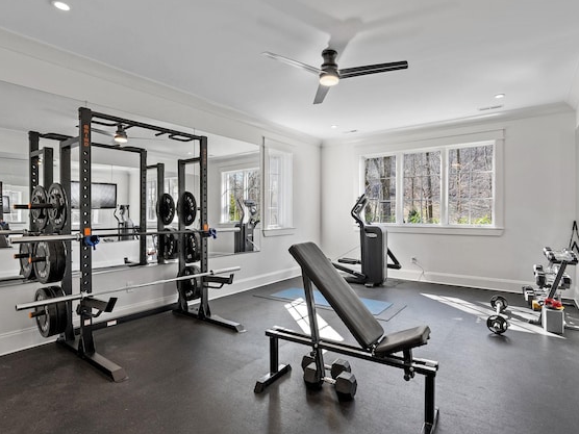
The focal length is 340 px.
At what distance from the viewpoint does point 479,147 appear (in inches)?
204

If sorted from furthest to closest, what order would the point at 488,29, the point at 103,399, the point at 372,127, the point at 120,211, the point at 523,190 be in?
the point at 372,127 > the point at 523,190 > the point at 120,211 > the point at 488,29 > the point at 103,399

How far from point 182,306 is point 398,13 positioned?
3570 mm

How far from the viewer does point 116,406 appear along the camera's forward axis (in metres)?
2.11

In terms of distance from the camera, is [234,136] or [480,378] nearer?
[480,378]

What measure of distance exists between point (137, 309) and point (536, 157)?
562 cm

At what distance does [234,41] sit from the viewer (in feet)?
9.44

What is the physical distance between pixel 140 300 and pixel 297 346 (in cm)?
201

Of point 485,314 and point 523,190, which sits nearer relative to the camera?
point 485,314

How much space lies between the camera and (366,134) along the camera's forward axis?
240 inches

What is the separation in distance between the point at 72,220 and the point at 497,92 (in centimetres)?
487

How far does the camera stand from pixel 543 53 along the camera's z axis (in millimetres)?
2988

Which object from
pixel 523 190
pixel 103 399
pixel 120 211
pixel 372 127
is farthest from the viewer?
pixel 372 127

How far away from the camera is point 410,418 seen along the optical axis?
1893 mm

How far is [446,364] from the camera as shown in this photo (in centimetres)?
256

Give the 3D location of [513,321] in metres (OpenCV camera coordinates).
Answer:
(2.43, 1.13, 3.52)

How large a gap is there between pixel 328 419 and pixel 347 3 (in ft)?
8.80

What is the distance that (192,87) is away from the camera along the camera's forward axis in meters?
3.98

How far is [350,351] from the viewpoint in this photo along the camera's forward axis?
1.96 m

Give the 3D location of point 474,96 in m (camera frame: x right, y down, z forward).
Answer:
(2.33, -1.52, 4.11)

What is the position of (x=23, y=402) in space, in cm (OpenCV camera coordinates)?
(-166, 116, 219)

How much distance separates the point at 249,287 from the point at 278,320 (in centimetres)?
159

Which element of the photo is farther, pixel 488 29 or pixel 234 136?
pixel 234 136
